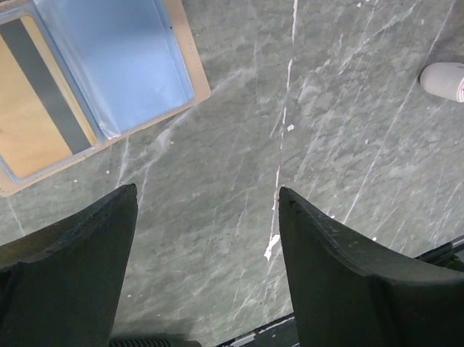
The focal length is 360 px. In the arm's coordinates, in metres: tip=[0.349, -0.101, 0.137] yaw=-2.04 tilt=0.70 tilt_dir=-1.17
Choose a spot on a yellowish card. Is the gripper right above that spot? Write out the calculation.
Yellowish card: at (8, 91)
Spot straight below the gripper: (131, 119)
Error right in the picture ≈ -0.070 m
Error up in the picture ≈ 0.027 m
Picture right, in the arm's axes = (cos(yaw), sin(yaw)) = (cos(-2.04), sin(-2.04)) = (-0.452, -0.892)
Picture up, in the arm's axes = (-sin(yaw), cos(yaw)) = (0.892, -0.452)
Move = error right × picture right + error up × picture up = -0.070 × (-0.452, -0.892) + 0.027 × (0.892, -0.452) = (0.056, 0.050) m
Goal = tip + move = (0.349, -0.101) + (0.056, 0.050) = (0.405, -0.051) m
Length of the move = √(0.056² + 0.050²) = 0.075 m
Lined up (within 0.02 m)? 0.075 ≥ 0.02, so no
